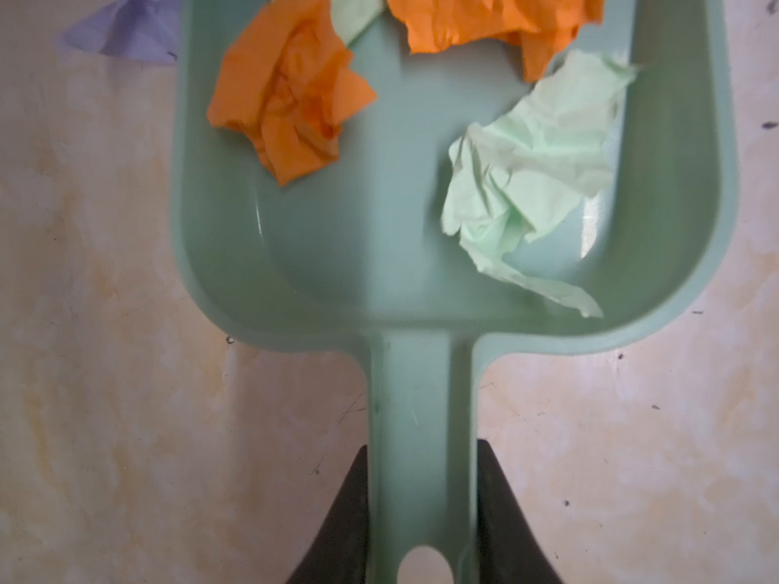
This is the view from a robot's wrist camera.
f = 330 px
- estimated depth of the teal dustpan located at x=321, y=264: 4.5 inches
- the teal dustpan located at x=321, y=264 left or right of hand: left
- the teal dustpan located at x=321, y=264 up/down offset (gripper frame): 1.6 inches up
